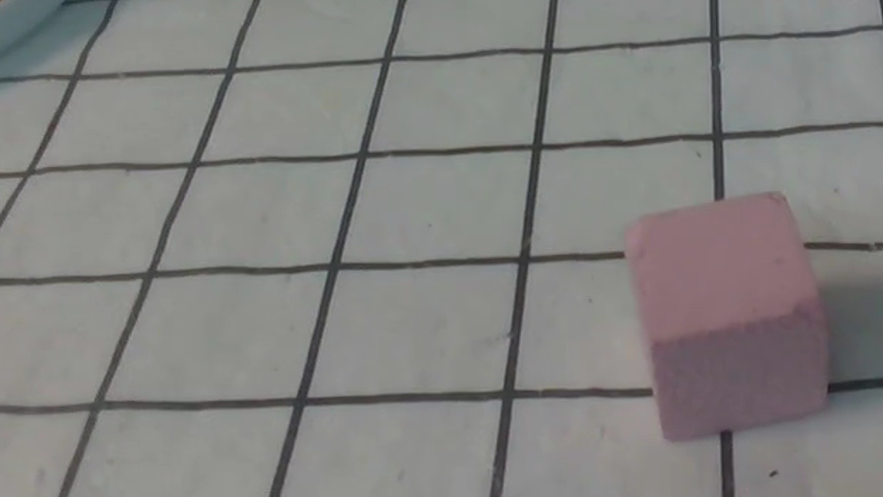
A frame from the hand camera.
| the pink cube near <719, 262> width estimate | 3 cm |
